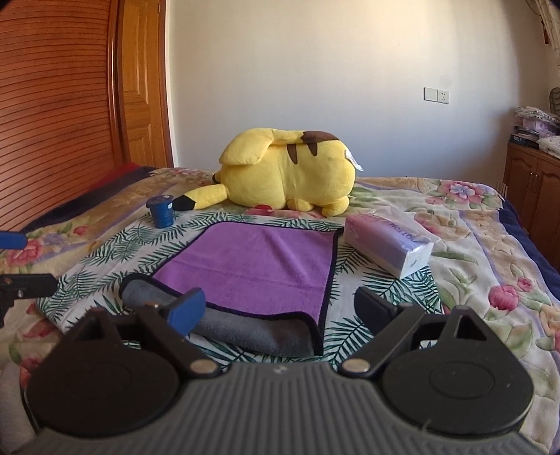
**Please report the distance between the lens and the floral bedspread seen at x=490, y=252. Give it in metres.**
0.465 metres

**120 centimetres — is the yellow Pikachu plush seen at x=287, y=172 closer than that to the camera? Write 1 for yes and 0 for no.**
1

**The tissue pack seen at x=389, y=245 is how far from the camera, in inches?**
15.6 inches

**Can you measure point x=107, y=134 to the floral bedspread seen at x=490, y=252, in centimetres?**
131.1 centimetres

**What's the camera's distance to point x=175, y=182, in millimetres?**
911 millimetres

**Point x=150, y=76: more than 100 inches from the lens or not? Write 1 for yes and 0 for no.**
0

